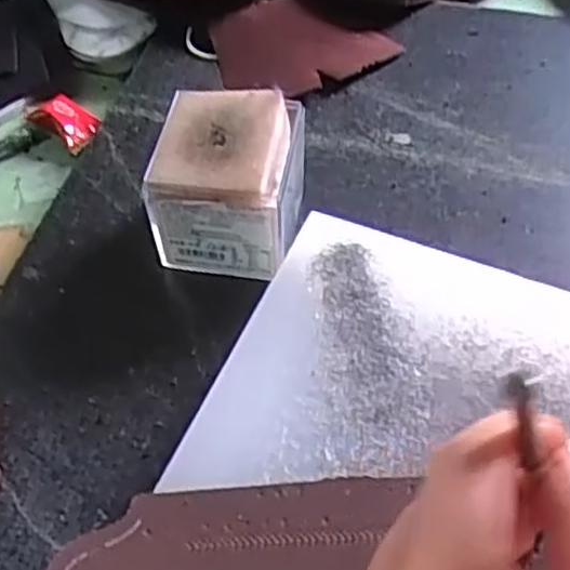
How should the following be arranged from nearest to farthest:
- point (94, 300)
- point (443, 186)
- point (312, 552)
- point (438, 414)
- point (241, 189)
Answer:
point (312, 552) → point (438, 414) → point (241, 189) → point (94, 300) → point (443, 186)

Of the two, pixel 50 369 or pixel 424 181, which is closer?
pixel 50 369

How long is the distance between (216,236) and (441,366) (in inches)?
4.06

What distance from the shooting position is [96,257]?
0.34 meters

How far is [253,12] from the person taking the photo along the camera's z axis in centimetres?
42.1

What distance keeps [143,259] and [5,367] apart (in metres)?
0.07

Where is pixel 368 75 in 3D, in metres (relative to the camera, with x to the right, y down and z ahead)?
(0.043, -0.108, 0.396)

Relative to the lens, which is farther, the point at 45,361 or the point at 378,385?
the point at 45,361

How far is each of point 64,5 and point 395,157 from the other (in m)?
0.22

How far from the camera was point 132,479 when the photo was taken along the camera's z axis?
0.28m

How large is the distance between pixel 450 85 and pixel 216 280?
0.536ft

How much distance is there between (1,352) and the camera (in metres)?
0.31

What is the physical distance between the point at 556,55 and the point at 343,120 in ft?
0.40

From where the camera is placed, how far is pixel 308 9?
0.43 m

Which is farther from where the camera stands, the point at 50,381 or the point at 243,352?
the point at 50,381

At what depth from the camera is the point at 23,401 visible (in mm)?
296

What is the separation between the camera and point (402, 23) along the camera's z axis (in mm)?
424

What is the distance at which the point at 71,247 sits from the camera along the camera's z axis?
34.0 centimetres

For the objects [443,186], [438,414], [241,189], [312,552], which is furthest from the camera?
[443,186]

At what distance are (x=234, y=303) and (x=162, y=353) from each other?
0.122 ft

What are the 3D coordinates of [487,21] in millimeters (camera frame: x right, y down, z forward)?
(110, -144, 421)

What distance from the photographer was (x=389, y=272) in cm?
29.0

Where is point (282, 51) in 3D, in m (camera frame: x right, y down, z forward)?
(-0.001, -0.124, 0.406)
